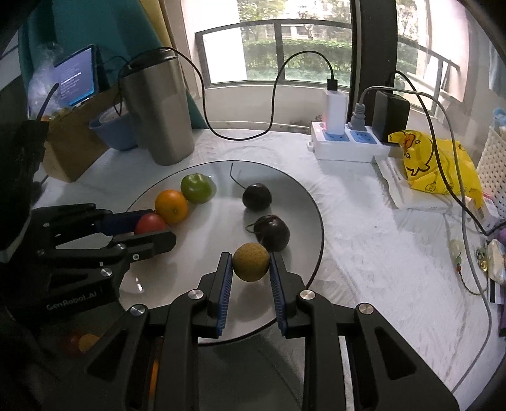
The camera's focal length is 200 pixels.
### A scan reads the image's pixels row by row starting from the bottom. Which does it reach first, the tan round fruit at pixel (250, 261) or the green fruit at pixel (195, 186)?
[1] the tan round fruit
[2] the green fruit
1

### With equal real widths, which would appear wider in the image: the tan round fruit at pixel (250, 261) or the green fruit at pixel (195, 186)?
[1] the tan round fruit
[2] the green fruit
1

